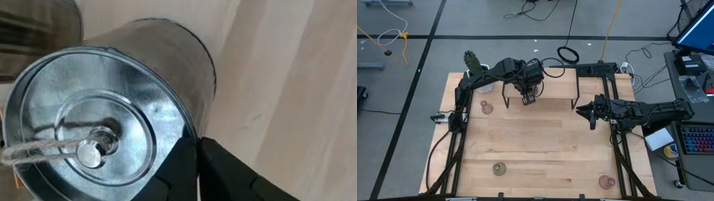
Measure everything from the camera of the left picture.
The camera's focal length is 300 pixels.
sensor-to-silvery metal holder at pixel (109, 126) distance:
113 millimeters
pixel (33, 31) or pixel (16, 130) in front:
pixel (16, 130)
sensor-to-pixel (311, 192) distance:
342 millimeters
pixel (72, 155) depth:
117 millimeters
